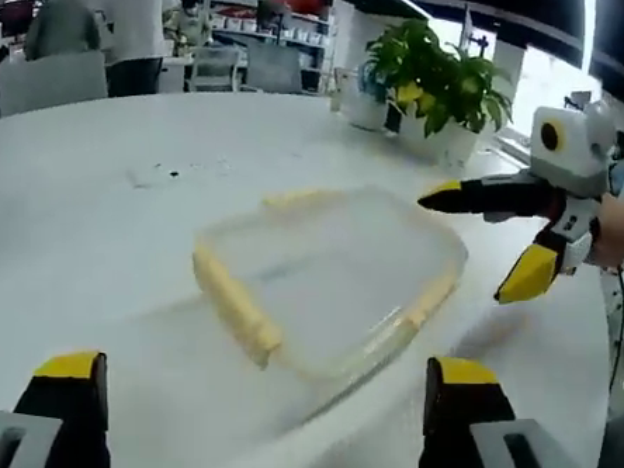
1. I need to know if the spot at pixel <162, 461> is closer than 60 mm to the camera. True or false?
False
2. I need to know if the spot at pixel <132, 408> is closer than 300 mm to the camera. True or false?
True
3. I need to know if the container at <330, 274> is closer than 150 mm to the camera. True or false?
False
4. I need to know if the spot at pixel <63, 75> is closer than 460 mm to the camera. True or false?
False
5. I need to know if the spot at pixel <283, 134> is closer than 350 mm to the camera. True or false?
False
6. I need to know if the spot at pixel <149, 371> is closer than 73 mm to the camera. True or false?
False
